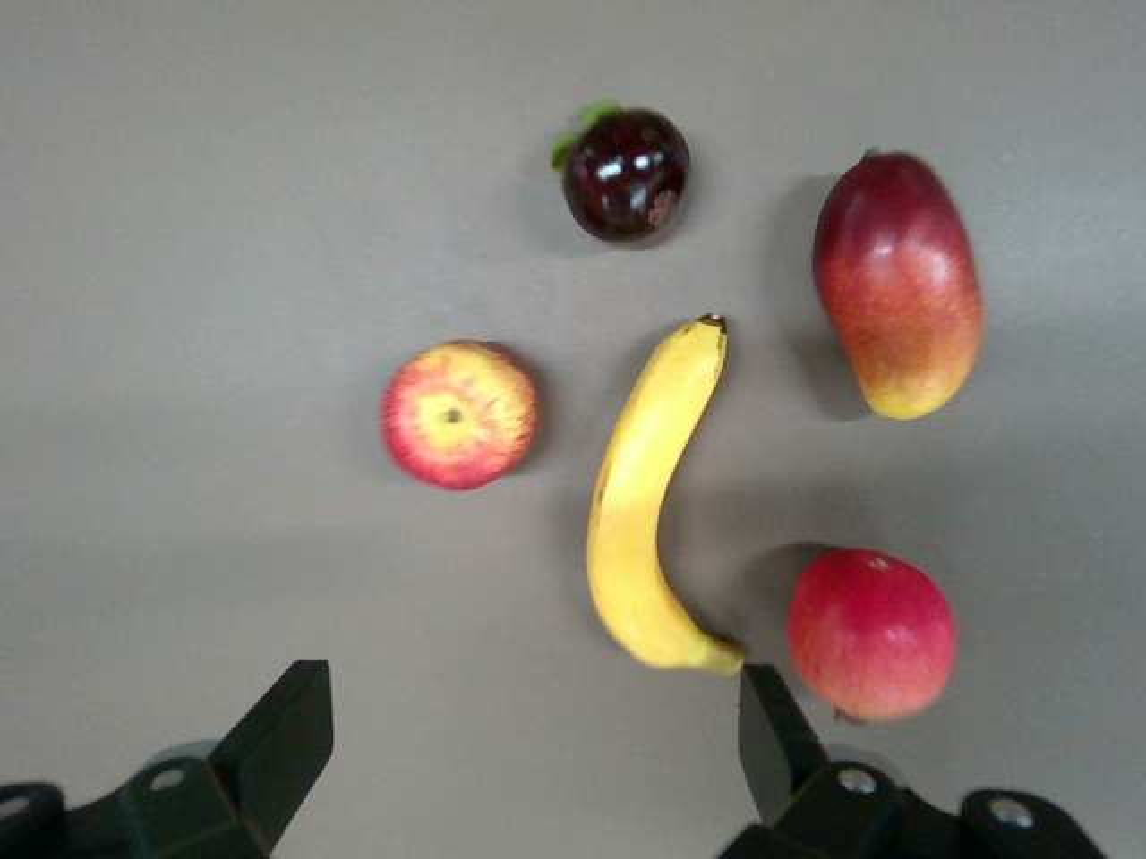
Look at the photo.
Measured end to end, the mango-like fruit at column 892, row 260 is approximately 11.4 centimetres.
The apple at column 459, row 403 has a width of 7.3 centimetres.
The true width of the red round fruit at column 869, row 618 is 7.4 centimetres.
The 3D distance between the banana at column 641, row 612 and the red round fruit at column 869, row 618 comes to 10.8 centimetres.
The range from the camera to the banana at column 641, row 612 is 35.6 centimetres.
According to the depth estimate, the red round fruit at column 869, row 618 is 31.3 centimetres from the camera.
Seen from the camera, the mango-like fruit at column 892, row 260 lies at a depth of 29.7 centimetres.
